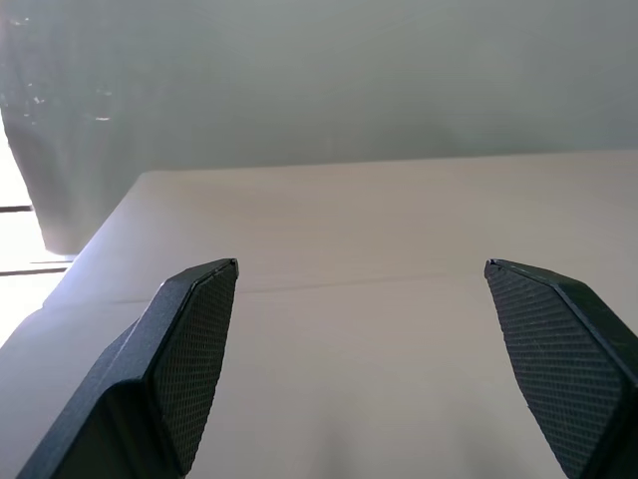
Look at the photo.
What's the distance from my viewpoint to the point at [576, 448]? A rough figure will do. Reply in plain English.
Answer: Estimated at 7cm.
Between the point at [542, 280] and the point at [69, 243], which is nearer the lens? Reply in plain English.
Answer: The point at [542, 280], I think.
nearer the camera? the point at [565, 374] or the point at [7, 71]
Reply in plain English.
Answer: The point at [565, 374] is closer.
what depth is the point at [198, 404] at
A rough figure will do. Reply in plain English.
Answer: Close to 7cm.
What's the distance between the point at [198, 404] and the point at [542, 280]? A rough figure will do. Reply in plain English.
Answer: Somewhere around 7cm.
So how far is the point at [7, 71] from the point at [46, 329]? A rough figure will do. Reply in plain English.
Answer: Straight line: 76cm.
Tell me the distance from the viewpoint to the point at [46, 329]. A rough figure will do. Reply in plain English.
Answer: Maybe 30cm.
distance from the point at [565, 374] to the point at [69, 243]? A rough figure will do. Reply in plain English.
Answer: Around 101cm.
